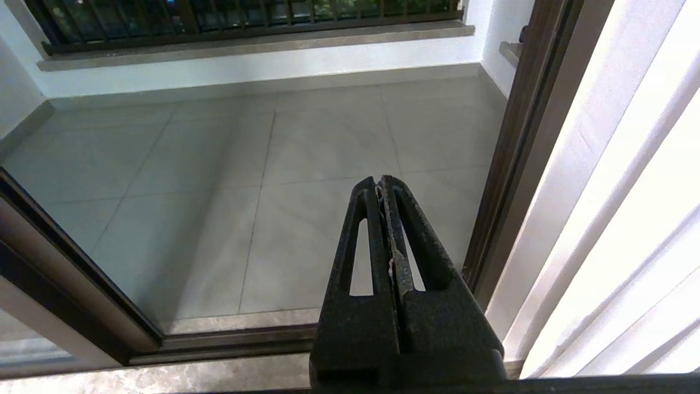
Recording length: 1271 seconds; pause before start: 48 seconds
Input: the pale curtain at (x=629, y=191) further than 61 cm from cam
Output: No
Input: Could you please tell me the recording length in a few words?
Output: 1271 seconds
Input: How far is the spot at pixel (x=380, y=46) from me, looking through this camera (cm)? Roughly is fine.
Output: Around 209 cm
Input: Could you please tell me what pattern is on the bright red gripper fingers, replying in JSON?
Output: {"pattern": null, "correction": "The gripper fingers are black, not bright red, and they have open slots rather than a visible pattern."}
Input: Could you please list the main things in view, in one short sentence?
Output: I can see a black gripper, a tiled floor, a dark door frame, a curtain, white walls and a dark railing with greenery behind it.
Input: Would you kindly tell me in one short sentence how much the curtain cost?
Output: I'm sorry, but the photo can't show what the curtain cost.
